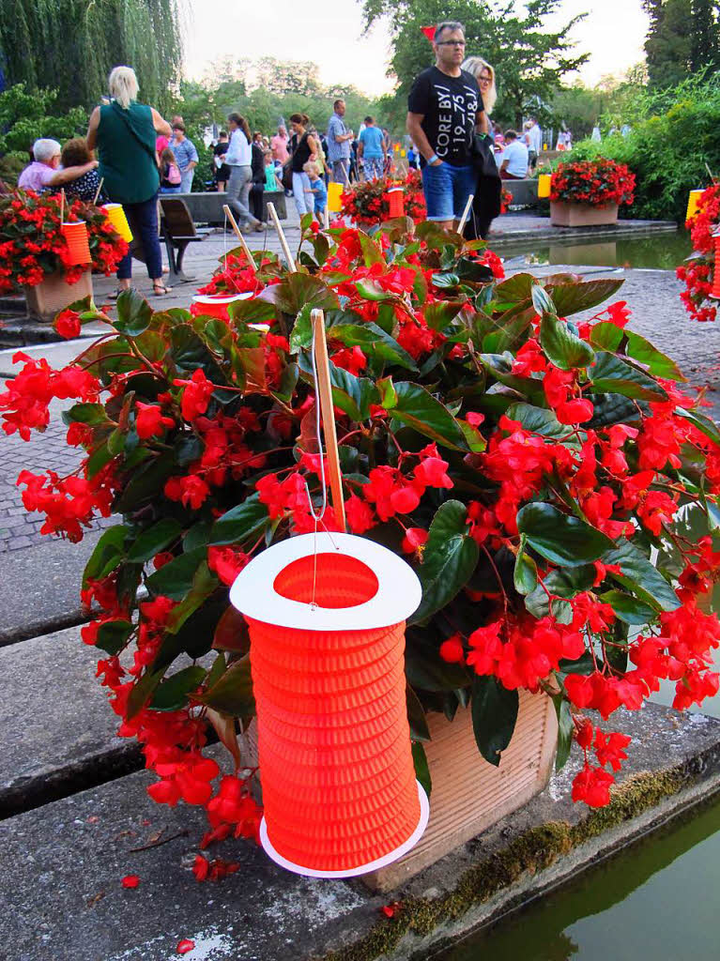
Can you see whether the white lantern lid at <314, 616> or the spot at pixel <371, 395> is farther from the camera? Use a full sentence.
Of the white lantern lid at <314, 616> and the spot at pixel <371, 395>, the one with the larger depth is the spot at pixel <371, 395>.
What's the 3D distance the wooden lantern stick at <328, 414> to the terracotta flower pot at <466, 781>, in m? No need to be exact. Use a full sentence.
A straight line from the wooden lantern stick at <328, 414> to the terracotta flower pot at <466, 781> would be 0.6 meters long.
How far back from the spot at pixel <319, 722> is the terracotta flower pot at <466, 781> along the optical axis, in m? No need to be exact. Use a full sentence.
Relative to the camera, the terracotta flower pot at <466, 781> is deeper than the spot at pixel <319, 722> by 0.4 meters.
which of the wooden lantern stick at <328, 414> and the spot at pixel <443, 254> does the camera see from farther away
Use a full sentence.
Comparing the wooden lantern stick at <328, 414> with the spot at pixel <443, 254>, the object at greater depth is the spot at pixel <443, 254>.
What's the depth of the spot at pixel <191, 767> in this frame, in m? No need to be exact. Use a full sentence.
From the viewpoint of this photo, the spot at pixel <191, 767> is 1.4 meters away.
